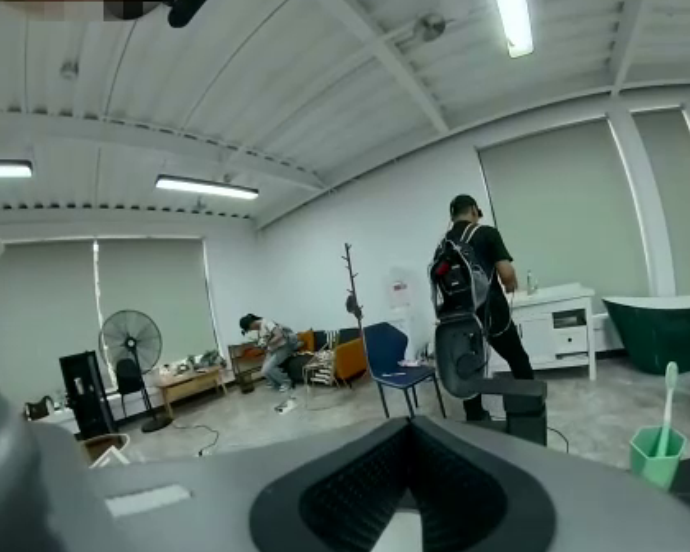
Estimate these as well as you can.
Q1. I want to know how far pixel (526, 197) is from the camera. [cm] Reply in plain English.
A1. From the lens, pixel (526, 197) is about 210 centimeters away.

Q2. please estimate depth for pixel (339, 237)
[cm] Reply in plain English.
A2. Along the camera's viewing axis, pixel (339, 237) is 357 centimeters out.

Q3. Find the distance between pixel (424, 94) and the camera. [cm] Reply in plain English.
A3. Looking through the camera, pixel (424, 94) is about 182 centimeters away.

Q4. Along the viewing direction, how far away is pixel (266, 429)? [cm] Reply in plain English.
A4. Along the camera's viewing axis, pixel (266, 429) is 212 centimeters out.

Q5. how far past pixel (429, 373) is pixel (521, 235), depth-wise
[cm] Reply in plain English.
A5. From the viewpoint, pixel (521, 235) is farther than pixel (429, 373) by approximately 53 centimeters.

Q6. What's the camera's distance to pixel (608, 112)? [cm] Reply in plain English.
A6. Seen from the camera, pixel (608, 112) lies at a depth of 140 centimeters.

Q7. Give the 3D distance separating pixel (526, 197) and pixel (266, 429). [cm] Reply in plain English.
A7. The straight-line distance between pixel (526, 197) and pixel (266, 429) is 347 centimeters.

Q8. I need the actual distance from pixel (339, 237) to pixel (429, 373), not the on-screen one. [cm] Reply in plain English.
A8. The distance separating pixel (339, 237) and pixel (429, 373) is roughly 241 centimeters.

